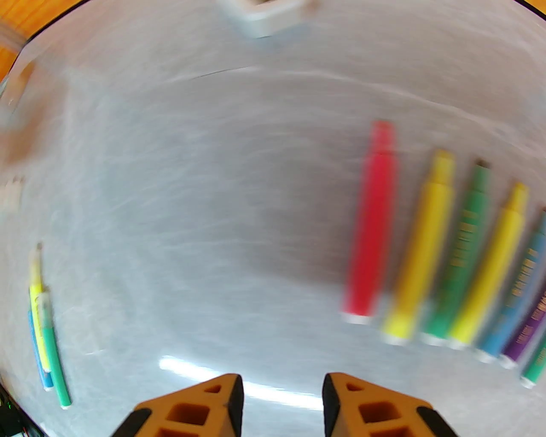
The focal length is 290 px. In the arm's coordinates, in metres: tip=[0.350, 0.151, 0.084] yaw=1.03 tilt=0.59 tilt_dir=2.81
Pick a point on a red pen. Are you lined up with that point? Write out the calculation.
Red pen: at (372, 230)
Going straight down, the gripper lands at: (297, 328)
Offset right in the picture ≈ 0.043 m
Offset up in the picture ≈ 0.057 m
Picture right, in the arm's axes = (cos(yaw), sin(yaw)) = (cos(1.03), sin(1.03)) = (0.515, 0.857)
Picture up, in the arm's axes = (-sin(yaw), cos(yaw)) = (-0.857, 0.515)
Move = offset right * picture right + offset up * picture up = 0.043 * (0.515, 0.857) + 0.057 * (-0.857, 0.515) = (-0.027, 0.066) m
Target = tip + move = (0.350, 0.151) + (-0.027, 0.066) = (0.323, 0.217) m
Distance to move = sqrt((-0.027)^2 + 0.066^2) = 0.071 m
Lined up (within 0.02 m)? 0.071 >= 0.02, so no
